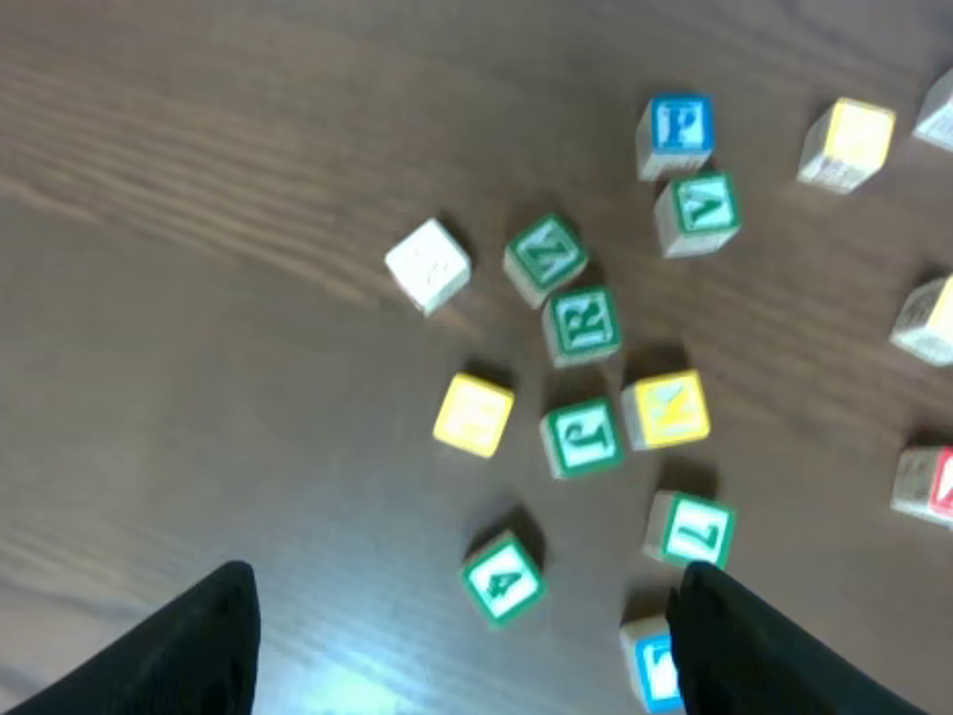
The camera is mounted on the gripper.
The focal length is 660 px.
Question: Which way must the camera pan, right or left, for the cube at pixel (848,141) to arrive at the middle of the frame?
Answer: Right

Question: If the cube at pixel (848,141) were pushed straight away from the green lettered block at pixel (581,434), which way would it move from the camera's view, left or right?
Answer: Right

Question: In OpenGL-style texture coordinates with v = 0 at the bottom of the image, which has the smaller v, the green lettered block at pixel (581,434) or the cube at pixel (848,141)?
Answer: The green lettered block

